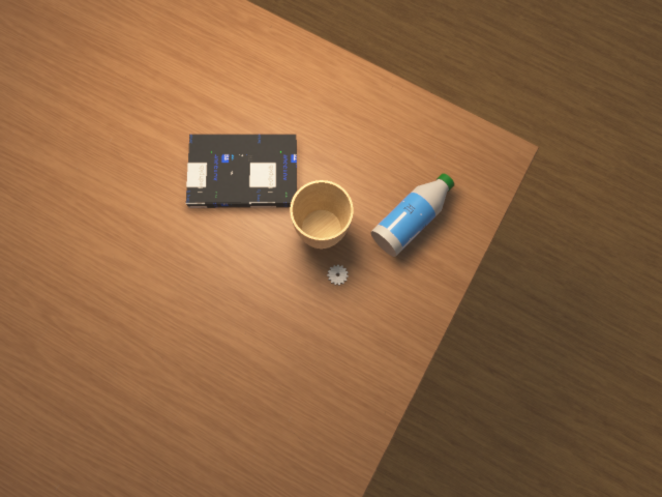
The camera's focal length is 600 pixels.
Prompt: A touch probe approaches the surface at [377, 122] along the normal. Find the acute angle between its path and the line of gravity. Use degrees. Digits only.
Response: 0

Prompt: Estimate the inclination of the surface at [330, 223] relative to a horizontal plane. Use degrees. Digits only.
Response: 0

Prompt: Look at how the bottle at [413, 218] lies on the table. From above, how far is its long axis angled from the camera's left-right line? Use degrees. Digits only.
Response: 45

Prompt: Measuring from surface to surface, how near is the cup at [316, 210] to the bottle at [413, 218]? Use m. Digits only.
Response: 0.040

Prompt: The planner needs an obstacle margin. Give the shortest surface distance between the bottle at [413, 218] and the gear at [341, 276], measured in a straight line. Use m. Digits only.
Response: 0.069

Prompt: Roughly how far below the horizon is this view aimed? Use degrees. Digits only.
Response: 75

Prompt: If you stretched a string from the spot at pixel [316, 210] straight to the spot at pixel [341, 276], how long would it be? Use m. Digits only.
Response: 0.124

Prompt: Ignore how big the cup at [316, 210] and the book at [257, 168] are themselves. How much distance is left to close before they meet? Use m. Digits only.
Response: 0.017

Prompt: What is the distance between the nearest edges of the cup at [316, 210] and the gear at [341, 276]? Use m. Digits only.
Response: 0.031

